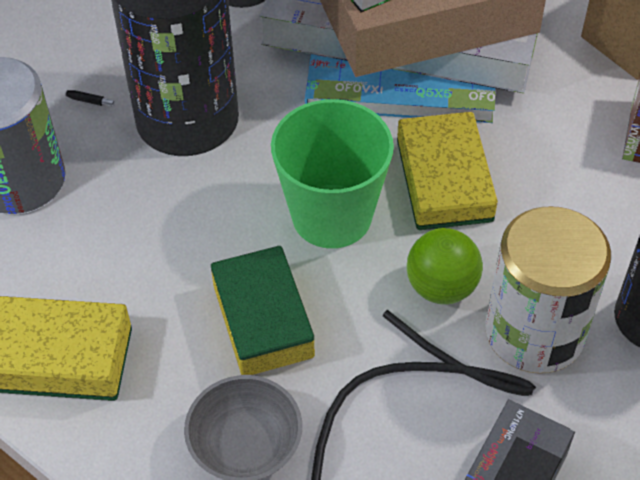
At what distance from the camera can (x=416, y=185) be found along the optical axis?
3.109ft

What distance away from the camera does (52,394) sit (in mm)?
866

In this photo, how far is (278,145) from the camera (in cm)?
90.5

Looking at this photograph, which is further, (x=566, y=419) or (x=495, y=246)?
(x=495, y=246)

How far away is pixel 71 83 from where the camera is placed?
1.051 meters

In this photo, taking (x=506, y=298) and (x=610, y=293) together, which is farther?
(x=610, y=293)

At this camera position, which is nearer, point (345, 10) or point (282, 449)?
point (282, 449)

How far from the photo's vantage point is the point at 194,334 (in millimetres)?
900

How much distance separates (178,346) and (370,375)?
144 mm

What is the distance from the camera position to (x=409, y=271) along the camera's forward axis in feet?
2.924

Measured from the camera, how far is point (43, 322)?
2.850ft

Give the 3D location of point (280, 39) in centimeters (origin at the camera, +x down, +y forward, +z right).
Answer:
(-17.3, 104.5, -3.4)

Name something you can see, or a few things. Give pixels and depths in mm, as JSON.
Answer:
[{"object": "bowl", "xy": [243, 428], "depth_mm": 849}, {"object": "sponge", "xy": [446, 171], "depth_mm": 956}]

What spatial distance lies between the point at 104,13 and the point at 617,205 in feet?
1.604

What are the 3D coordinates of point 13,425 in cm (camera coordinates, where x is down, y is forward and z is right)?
(13.1, 85.7, -21.7)

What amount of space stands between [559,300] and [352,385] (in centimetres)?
16.5

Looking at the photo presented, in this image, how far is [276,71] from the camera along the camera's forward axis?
105.8 cm

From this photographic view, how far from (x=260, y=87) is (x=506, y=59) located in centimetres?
21.2
